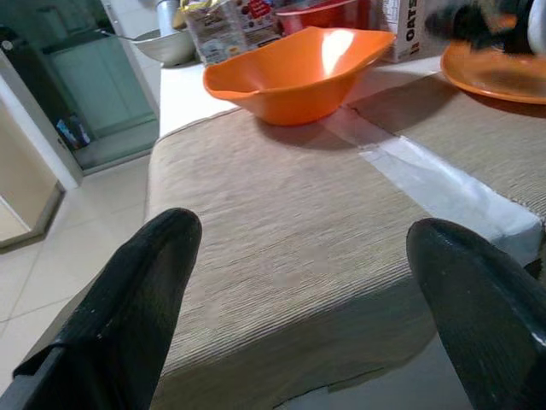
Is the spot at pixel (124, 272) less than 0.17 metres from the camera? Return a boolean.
True
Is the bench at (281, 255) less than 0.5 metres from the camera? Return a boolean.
True
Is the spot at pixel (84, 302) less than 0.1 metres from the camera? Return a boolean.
True
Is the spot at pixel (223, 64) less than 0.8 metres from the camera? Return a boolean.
True
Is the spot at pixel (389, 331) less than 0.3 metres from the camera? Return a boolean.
True
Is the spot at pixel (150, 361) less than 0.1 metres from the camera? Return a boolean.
True
